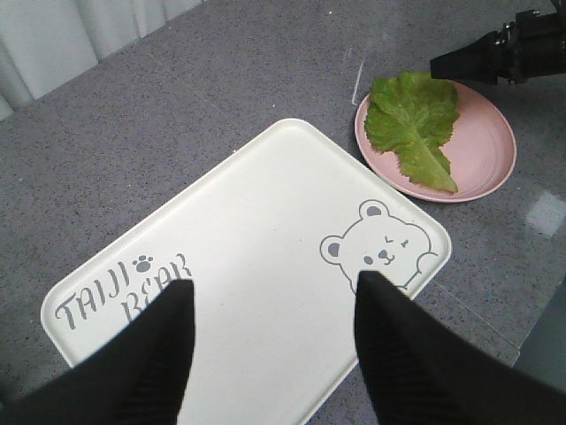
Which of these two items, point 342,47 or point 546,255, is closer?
point 546,255

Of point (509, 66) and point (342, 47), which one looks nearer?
point (509, 66)

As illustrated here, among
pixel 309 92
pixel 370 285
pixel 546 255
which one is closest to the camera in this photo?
pixel 370 285

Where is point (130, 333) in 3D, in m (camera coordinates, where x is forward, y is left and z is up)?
(0.086, 0.027, -0.027)

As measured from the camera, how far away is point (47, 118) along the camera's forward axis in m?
0.585

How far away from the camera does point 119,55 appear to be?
2.135 feet

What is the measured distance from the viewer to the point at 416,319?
0.090 metres

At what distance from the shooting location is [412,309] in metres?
0.094

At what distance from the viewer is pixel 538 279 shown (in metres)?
0.477

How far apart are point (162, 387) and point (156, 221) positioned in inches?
16.68

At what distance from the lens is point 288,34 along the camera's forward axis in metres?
0.680

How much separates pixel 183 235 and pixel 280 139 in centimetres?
17.6

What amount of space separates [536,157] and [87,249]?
558mm

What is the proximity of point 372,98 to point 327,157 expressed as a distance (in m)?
0.099

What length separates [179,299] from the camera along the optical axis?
100 mm

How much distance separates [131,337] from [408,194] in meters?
0.474

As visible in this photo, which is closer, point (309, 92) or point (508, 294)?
point (508, 294)

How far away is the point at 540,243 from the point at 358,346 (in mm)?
477

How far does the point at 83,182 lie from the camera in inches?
20.94

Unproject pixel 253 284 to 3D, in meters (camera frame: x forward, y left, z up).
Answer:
(0.465, 0.018, -0.098)

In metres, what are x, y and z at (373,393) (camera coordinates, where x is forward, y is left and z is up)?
(0.105, -0.025, -0.048)

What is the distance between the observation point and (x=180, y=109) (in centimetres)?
59.6

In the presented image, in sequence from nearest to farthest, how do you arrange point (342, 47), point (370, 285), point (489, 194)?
point (370, 285) < point (489, 194) < point (342, 47)
